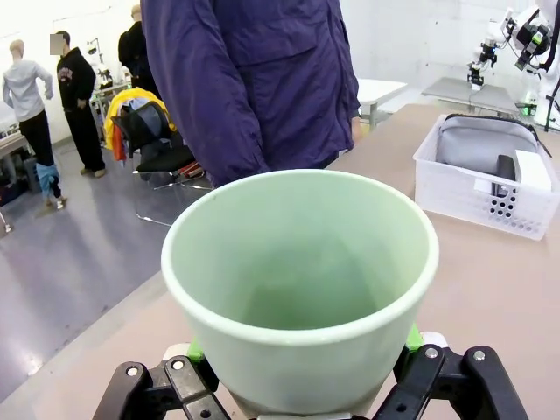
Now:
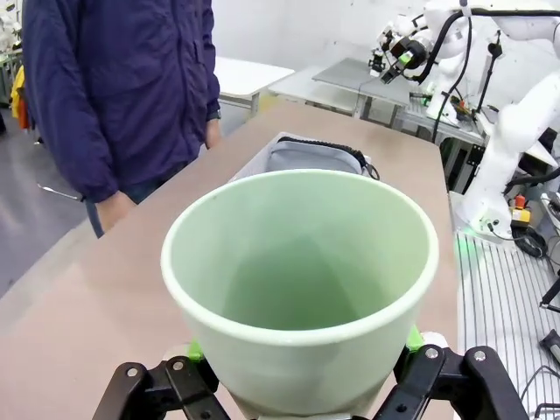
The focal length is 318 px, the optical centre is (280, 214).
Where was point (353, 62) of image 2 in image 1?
[451, 80]
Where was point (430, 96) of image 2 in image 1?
[531, 105]
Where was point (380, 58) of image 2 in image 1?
[477, 71]
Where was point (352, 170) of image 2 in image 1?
[528, 143]
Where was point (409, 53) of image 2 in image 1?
[540, 34]
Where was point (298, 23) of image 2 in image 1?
[388, 48]
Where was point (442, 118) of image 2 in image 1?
[550, 124]
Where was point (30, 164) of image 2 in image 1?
[128, 195]
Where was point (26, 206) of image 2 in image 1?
[125, 235]
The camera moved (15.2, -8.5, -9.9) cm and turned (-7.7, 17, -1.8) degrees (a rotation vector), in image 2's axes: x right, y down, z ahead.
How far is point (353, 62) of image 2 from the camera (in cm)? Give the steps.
In image 1: (451, 80)
Lens distortion: too large to triangulate
Depth ≈ 245.1 cm
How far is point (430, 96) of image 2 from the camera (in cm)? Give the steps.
In image 1: (531, 105)
Lens distortion: too large to triangulate
Depth ≈ 195.8 cm
